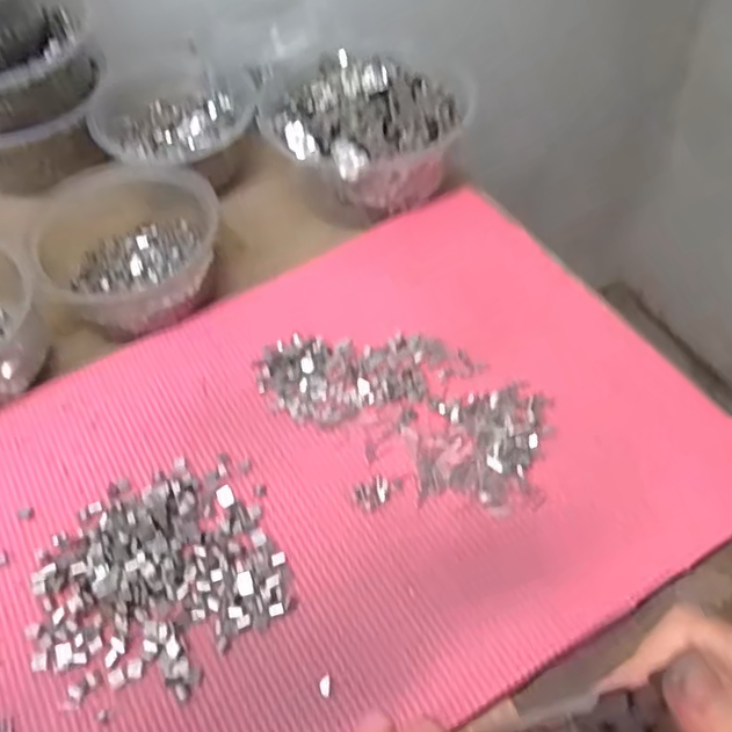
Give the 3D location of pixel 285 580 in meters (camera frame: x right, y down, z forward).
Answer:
(-0.038, 0.101, 0.341)

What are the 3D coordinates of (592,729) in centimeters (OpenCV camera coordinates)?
(7.1, 11.4, 22.9)

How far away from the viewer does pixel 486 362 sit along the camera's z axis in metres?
0.409

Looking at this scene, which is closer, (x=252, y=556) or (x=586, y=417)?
(x=252, y=556)

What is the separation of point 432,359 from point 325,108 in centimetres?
19.3

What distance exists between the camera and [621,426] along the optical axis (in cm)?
37.8

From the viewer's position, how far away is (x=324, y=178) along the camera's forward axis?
461 mm

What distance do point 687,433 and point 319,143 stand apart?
28.1 cm

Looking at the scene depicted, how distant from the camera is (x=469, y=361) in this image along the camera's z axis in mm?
410

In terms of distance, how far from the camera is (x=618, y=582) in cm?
33.5

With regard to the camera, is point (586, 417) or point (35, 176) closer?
point (586, 417)

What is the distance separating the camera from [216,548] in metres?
0.351

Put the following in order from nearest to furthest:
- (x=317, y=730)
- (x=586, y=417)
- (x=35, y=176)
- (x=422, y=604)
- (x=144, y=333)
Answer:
1. (x=317, y=730)
2. (x=422, y=604)
3. (x=586, y=417)
4. (x=144, y=333)
5. (x=35, y=176)

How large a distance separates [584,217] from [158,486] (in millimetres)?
905

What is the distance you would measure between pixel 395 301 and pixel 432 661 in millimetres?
208

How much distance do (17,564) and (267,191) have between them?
0.306 metres

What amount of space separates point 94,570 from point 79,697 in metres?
0.056

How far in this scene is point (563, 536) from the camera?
1.142 ft

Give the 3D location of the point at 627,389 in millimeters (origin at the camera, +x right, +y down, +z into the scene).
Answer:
(141, 12, 392)

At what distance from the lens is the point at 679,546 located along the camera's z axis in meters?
0.342

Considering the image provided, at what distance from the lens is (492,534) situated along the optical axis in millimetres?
350

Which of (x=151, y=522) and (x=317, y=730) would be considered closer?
(x=317, y=730)

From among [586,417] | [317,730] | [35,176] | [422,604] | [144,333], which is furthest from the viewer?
[35,176]
